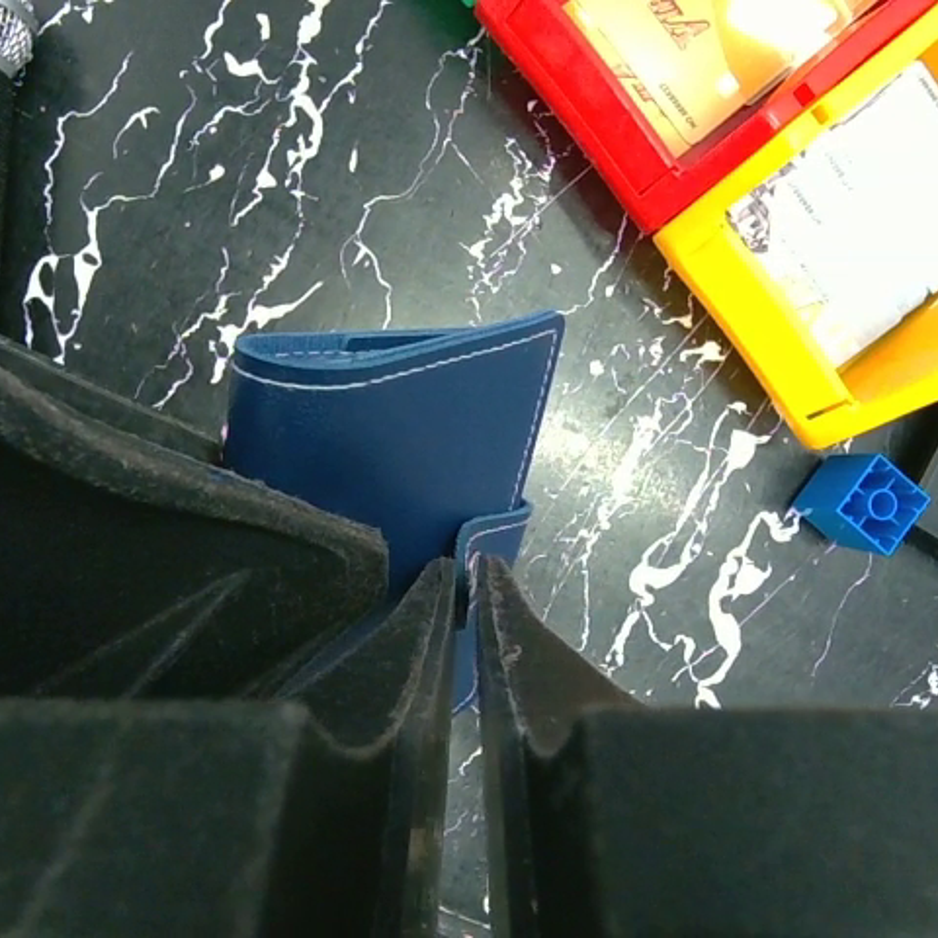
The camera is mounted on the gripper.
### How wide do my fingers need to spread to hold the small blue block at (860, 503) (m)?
Around 0.045 m

